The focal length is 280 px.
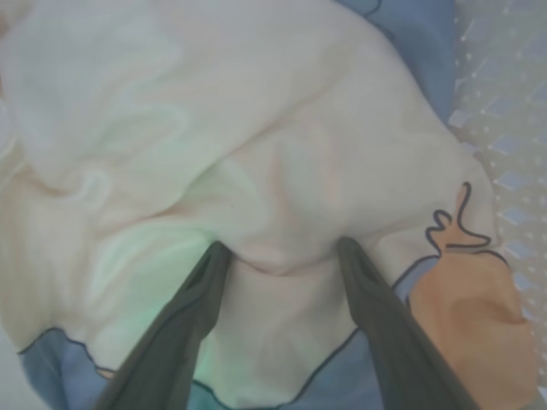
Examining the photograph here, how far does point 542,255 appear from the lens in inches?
5.25

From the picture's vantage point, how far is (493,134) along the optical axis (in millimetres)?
128

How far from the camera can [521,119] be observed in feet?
0.417

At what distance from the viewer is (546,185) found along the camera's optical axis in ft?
0.427

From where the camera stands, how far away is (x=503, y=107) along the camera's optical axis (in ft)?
0.413

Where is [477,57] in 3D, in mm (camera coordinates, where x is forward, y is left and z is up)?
(120, -94, 68)

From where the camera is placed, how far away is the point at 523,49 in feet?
0.401

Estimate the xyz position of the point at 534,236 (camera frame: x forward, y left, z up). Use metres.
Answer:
(0.133, -0.133, -0.016)

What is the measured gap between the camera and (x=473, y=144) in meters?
0.128

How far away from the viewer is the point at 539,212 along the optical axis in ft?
0.431

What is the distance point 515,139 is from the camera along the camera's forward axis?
12.8 cm
